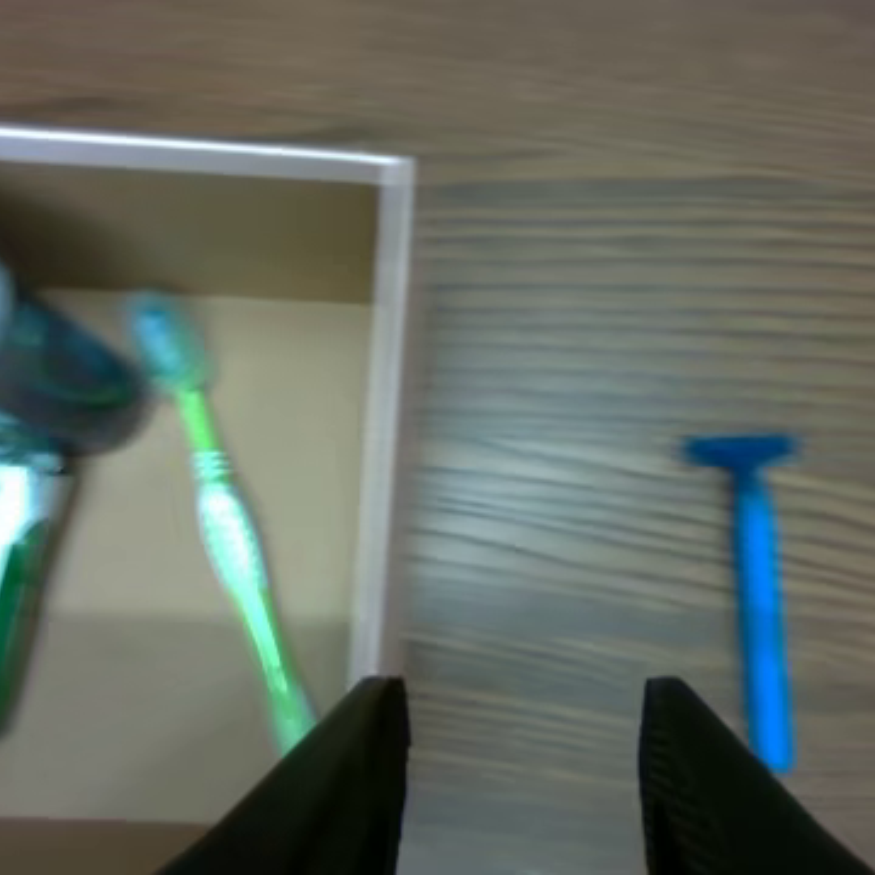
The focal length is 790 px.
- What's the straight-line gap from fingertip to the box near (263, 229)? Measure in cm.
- 18.3 cm.
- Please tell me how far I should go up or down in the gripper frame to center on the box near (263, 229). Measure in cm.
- Up 3.0 cm.
